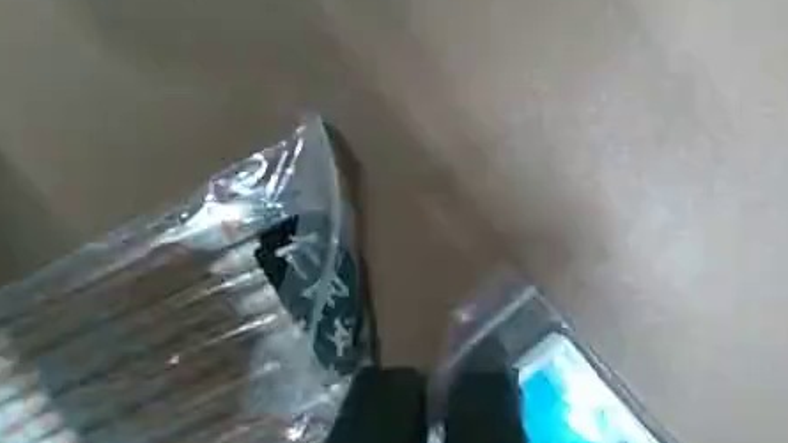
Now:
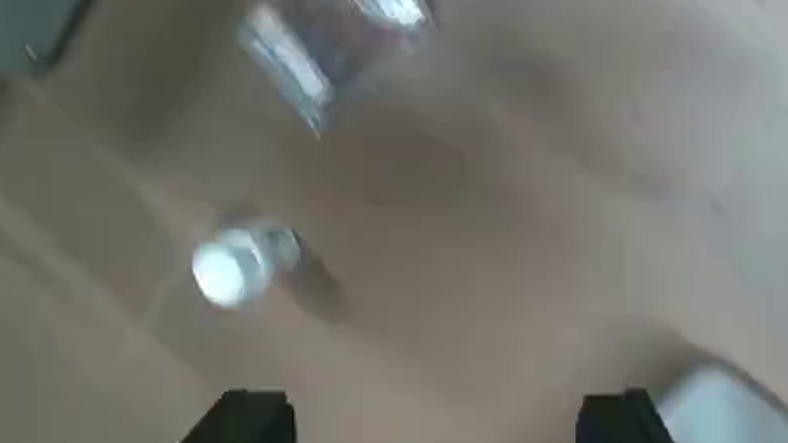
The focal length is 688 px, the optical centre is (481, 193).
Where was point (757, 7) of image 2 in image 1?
out of view
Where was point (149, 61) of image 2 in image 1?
out of view
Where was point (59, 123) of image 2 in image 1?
out of view
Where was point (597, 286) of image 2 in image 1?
out of view
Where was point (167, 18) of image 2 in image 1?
out of view
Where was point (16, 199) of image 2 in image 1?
out of view
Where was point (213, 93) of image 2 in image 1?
out of view
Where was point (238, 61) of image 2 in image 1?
out of view
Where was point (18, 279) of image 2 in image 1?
out of view
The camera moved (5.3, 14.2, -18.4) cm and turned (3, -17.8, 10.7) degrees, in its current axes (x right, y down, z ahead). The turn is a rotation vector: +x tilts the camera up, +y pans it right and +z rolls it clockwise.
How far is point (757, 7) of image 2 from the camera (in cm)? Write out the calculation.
In image 1: out of view, so can't triangulate
Depth by eye ≈ 31.9 cm
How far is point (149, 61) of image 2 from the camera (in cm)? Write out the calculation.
In image 1: out of view, so can't triangulate
Depth by eye ≈ 40.2 cm
